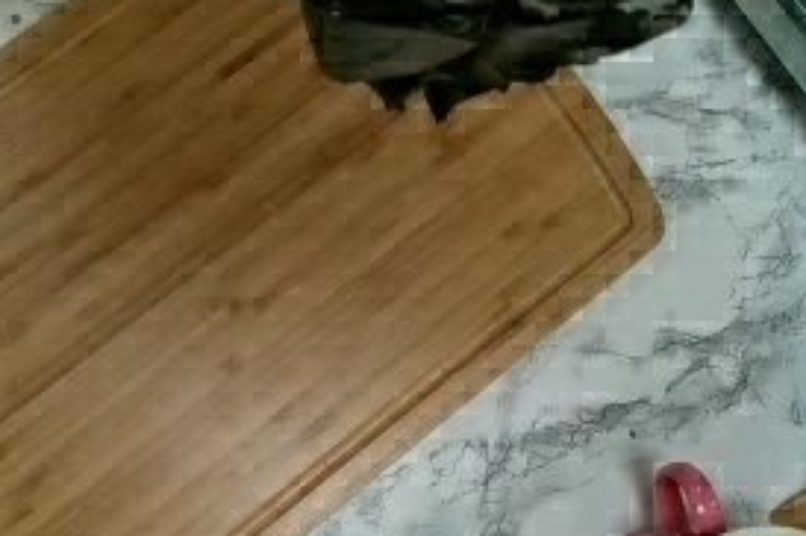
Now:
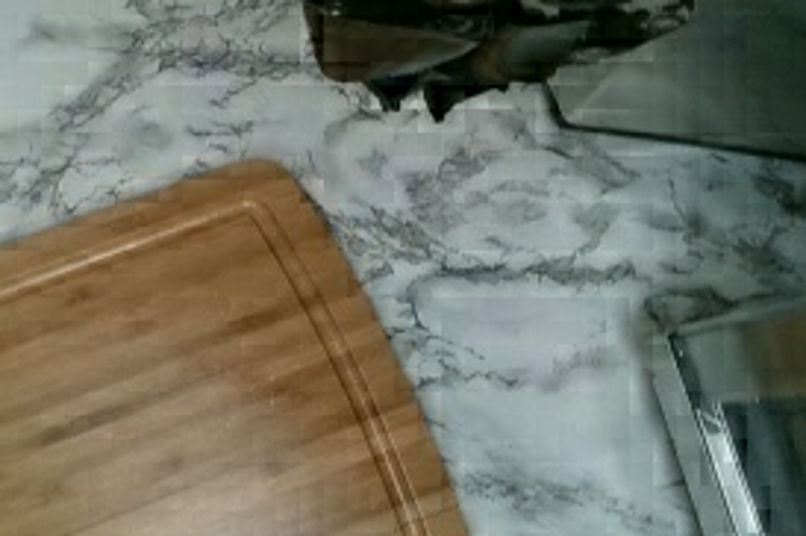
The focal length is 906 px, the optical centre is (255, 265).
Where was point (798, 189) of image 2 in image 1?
out of view
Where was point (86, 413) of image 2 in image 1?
[246, 48]
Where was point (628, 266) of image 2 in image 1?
out of view
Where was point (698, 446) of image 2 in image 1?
out of view
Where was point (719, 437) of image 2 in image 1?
out of view
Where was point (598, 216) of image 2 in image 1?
out of view
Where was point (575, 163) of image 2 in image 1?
out of view
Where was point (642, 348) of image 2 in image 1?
out of view
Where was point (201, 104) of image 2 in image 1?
out of view
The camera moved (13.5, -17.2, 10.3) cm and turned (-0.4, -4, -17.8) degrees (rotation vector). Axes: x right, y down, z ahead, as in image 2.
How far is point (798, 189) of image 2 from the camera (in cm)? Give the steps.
Match in image 1: out of view, so can't triangulate
Depth: about 41.4 cm
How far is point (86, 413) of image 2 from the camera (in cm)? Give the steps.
Match in image 1: (246, 48)
Lens distortion: small
Corrected for the turn = (246, 48) rotated by (0.4, 4, 17.8) degrees = (377, 58)
Disparity in y = 58 - 413 = -355 px
Pixels from centre = 58 - 265 = -207 px
Depth = (focal length * move down - pixels from centre * move ahead) / disparity = (906 * (-17.2) - (-207) * 10.3) / (-355) = (-15583.2 - (-2132.1)) / (-355) = -13451.1 / (-355) = 37.9 cm
